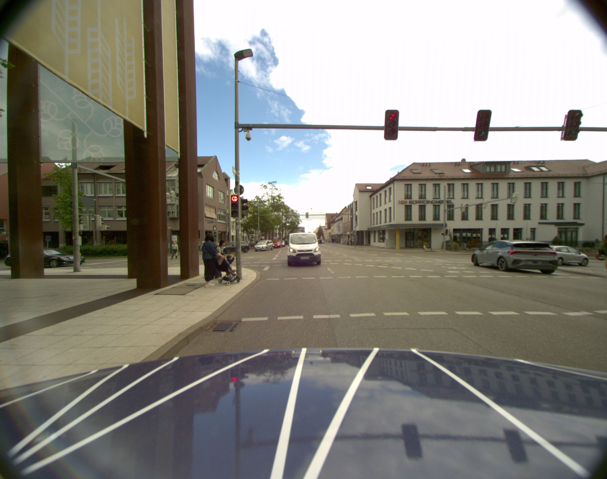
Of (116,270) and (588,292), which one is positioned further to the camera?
(116,270)

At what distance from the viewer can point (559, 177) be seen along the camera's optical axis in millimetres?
31364

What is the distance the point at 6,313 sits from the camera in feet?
15.6

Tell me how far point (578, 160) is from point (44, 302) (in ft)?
207

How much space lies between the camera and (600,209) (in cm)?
2989

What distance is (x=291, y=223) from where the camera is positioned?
261ft

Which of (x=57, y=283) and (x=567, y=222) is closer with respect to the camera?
(x=57, y=283)

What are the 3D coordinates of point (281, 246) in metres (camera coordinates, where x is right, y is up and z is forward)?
(-4.81, -0.99, 43.69)

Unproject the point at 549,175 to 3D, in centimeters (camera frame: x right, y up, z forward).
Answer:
(3604, 975, 3142)

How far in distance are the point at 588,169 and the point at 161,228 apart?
54605 millimetres

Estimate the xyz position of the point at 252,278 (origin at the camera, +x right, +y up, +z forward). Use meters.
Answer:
(-2.15, -1.51, 8.79)

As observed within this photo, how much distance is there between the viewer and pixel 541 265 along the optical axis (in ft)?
28.6

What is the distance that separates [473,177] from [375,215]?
1653cm

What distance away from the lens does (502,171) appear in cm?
3253

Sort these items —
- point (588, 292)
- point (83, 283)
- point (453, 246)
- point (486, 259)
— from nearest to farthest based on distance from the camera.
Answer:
point (588, 292)
point (83, 283)
point (486, 259)
point (453, 246)

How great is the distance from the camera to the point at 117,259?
22578 millimetres

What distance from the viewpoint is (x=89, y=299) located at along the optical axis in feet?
19.6

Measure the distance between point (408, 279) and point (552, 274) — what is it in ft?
22.1

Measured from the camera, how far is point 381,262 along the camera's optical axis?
14.3 metres

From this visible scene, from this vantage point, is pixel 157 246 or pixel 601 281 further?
pixel 601 281

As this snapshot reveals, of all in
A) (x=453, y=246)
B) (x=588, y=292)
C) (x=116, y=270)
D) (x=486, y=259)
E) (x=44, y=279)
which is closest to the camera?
(x=588, y=292)

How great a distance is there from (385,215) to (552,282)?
30.1 meters

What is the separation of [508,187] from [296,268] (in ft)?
123
